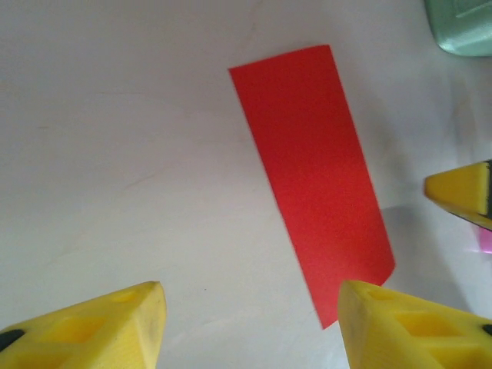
offset from gripper axis to the red paper at <290, 92> ... right by 2.9 cm, up by 3.7 cm
